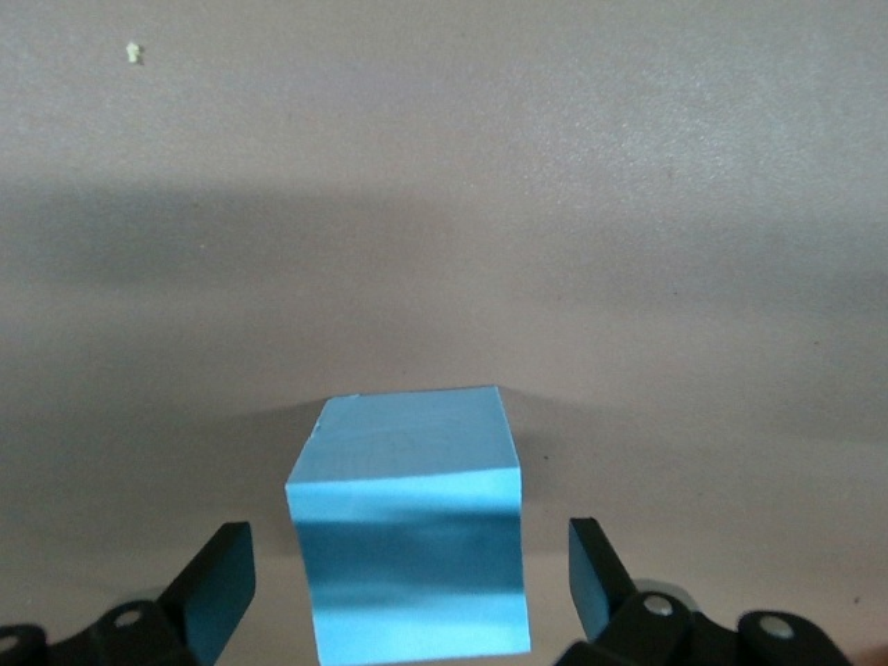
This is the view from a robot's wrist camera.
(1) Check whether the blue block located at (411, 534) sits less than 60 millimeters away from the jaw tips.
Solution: yep
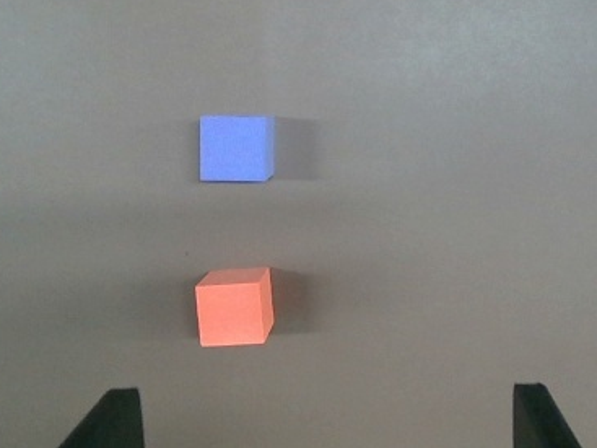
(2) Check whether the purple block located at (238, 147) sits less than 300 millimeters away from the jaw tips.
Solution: nope
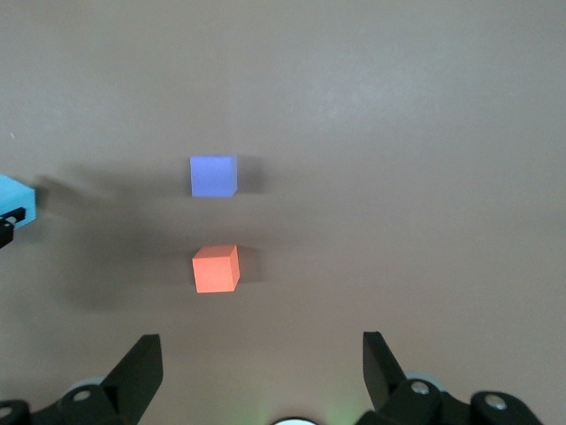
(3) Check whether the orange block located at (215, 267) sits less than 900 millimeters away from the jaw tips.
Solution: yep
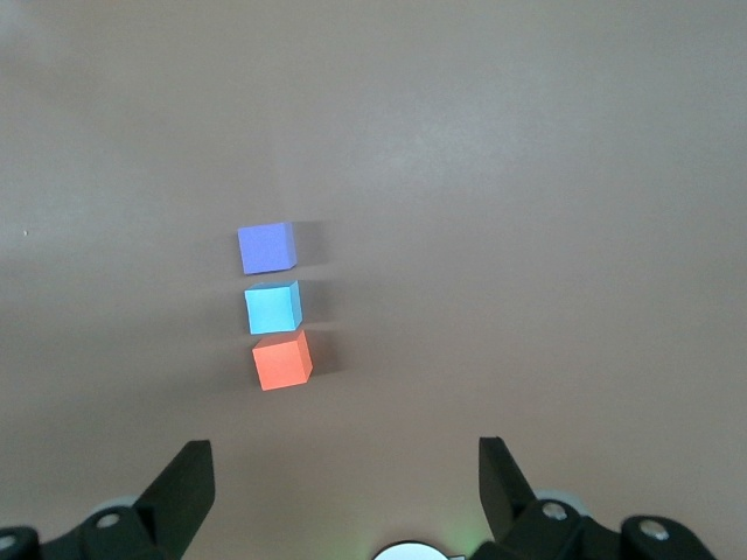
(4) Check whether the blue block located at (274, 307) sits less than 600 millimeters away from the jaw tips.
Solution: yep
